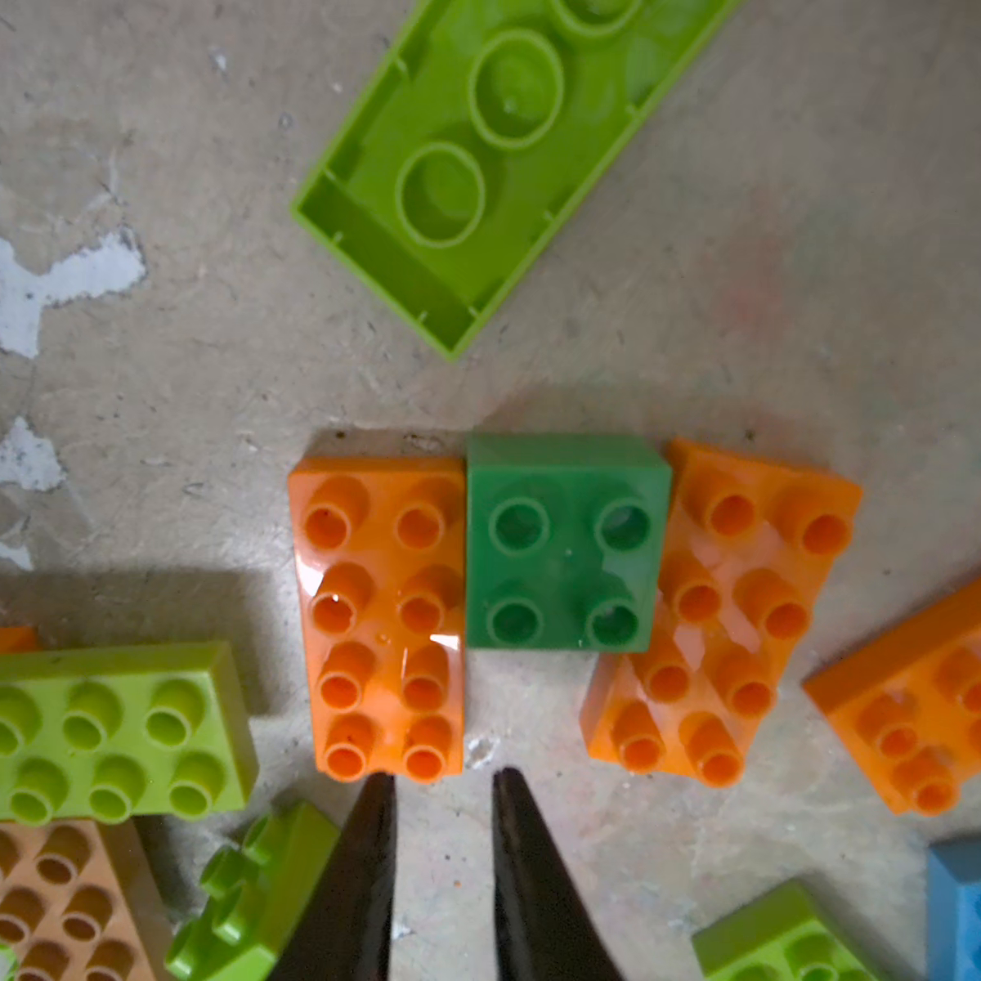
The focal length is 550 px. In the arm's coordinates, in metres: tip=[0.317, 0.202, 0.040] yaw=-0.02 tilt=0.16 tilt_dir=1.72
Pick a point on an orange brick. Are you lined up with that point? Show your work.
Orange brick: pixel (383, 615)
Going straight down, the gripper lands at: (444, 730)
Gap right in the image ≈ -0.012 m
Gap up in the image ≈ 0.024 m
Image right, in the arm's axes = (cos(yaw), sin(yaw)) = (cos(-0.02), sin(-0.02)) = (1.000, -0.020)
Image up, in the arm's axes = (-sin(yaw), cos(yaw)) = (0.020, 1.000)
Move = gap right * image right + gap up * image up = -0.012 * (1.000, -0.020) + 0.024 * (0.020, 1.000) = (-0.012, 0.024) m
Goal = tip + move = (0.317, 0.202) + (-0.012, 0.024) = (0.305, 0.226) m
Distance to move = sqrt((-0.012)^2 + 0.024^2) = 0.027 m
Lined up (within 0.02 m)? 0.027 >= 0.02, so no
